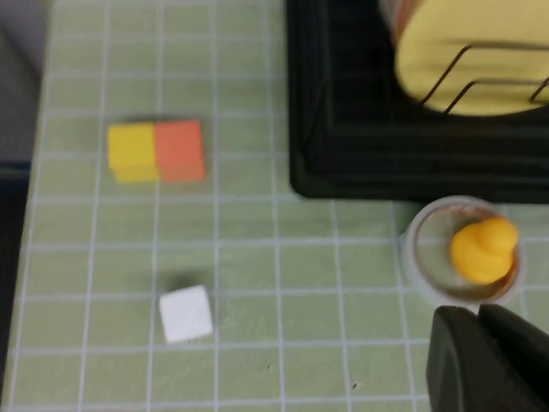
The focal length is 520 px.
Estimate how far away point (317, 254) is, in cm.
42.5
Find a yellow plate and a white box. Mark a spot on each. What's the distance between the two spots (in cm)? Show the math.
Yellow plate: pixel (443, 26), depth ≈ 38.1 cm
White box: pixel (185, 313), depth ≈ 37.5 cm
Gap across the image ≈ 28.1 cm
Depth gap = 38.1 − 37.5 = 0.6 cm
Distance = √(gap across the image² + depth gap²) = √(28.1² + 0.6²) = 28.1 cm
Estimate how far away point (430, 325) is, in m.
0.41
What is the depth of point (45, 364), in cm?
38.6
